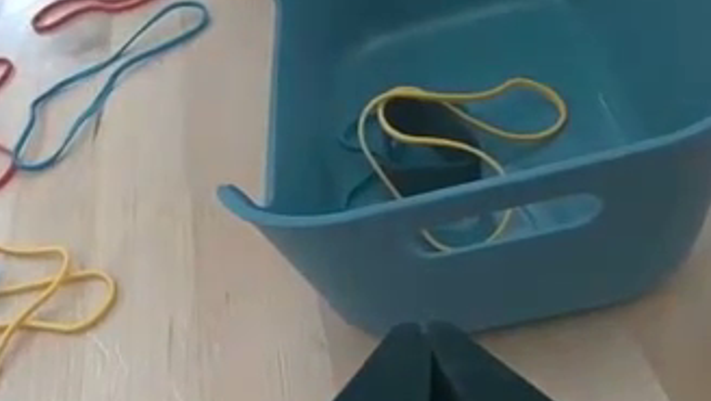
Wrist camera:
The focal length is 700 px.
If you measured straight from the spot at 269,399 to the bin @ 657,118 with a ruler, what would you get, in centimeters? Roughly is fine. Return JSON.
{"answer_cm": 16}

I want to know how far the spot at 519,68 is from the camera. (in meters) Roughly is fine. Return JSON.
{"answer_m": 0.30}

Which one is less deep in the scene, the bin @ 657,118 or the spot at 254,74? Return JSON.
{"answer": "bin @ 657,118"}

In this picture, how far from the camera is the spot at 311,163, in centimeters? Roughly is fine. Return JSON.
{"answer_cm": 27}

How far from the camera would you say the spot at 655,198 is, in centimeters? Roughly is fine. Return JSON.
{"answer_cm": 17}

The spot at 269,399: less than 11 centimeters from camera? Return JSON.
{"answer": false}

